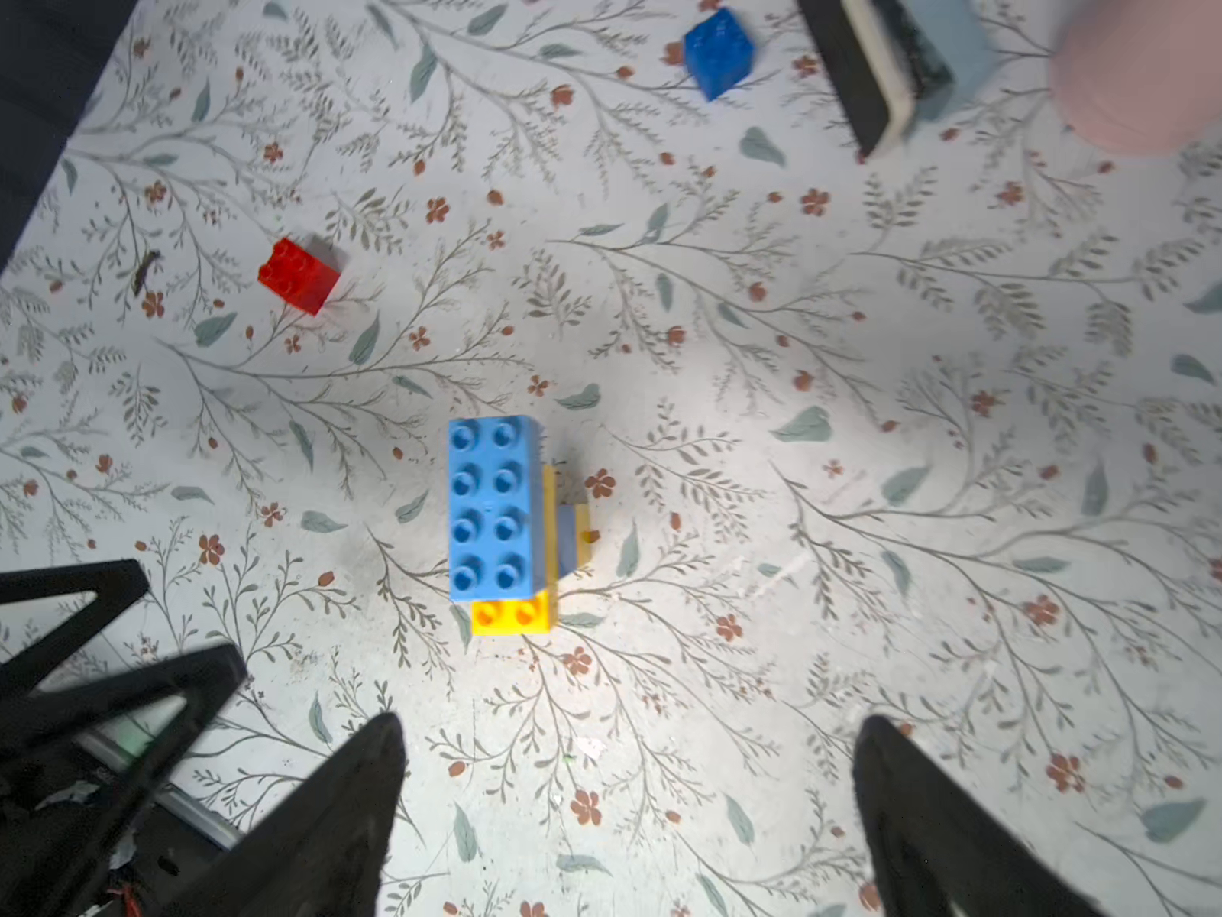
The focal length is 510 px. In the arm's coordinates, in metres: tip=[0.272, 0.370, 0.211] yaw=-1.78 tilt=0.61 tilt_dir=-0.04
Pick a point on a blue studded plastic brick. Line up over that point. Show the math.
Blue studded plastic brick: at (496, 475)
Where the gripper would land: (678, 597)
Error right in the image ≈ -0.063 m
Error up in the image ≈ 0.054 m
Image right, in the arm's axes = (cos(yaw), sin(yaw)) = (cos(-1.78), sin(-1.78)) = (-0.208, -0.978)
Image up, in the arm's axes = (-sin(yaw), cos(yaw)) = (0.978, -0.208)
Move = error right × image right + error up × image up = -0.063 × (-0.208, -0.978) + 0.054 × (0.978, -0.208) = (0.066, 0.050) m
Target = tip + move = (0.272, 0.370) + (0.066, 0.050) = (0.338, 0.420) m
Distance to move = √(0.066² + 0.050²) = 0.083 m
Already lined up (within 0.02 m)? 0.083 ≥ 0.02, so no
